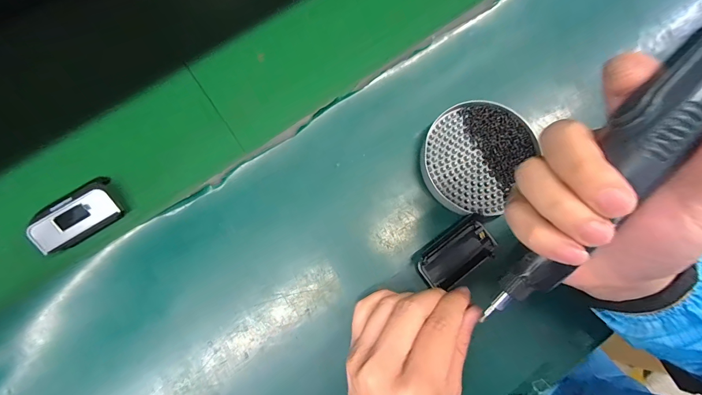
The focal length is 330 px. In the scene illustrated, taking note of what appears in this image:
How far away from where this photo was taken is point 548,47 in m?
0.379

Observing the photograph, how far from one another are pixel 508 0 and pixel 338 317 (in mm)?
386

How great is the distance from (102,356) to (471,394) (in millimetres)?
335

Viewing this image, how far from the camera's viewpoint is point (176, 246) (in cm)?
30.9

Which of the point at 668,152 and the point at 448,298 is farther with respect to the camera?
the point at 448,298

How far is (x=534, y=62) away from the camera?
1.225 feet

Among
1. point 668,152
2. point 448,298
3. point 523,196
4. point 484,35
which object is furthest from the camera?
point 484,35

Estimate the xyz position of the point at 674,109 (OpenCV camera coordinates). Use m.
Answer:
(0.146, -0.040, 0.148)

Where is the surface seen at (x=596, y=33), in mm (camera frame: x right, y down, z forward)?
(292, -195, 388)

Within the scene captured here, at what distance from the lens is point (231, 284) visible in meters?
0.308

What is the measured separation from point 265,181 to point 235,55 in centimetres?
15.7

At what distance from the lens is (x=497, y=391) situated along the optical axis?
302 millimetres

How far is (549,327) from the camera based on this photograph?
313mm

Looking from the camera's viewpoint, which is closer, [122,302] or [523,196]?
[523,196]

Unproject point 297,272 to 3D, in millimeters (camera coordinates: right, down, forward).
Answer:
(-51, 72, 312)

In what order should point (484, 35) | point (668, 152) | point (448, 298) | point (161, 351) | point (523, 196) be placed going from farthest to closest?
1. point (484, 35)
2. point (161, 351)
3. point (448, 298)
4. point (523, 196)
5. point (668, 152)

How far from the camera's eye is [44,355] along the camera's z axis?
289 mm

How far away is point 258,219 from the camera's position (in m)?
0.318

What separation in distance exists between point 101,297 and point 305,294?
0.181 m

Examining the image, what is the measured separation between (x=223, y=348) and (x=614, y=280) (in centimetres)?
30.4

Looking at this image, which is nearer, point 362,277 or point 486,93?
point 362,277

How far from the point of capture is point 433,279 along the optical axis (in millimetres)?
305
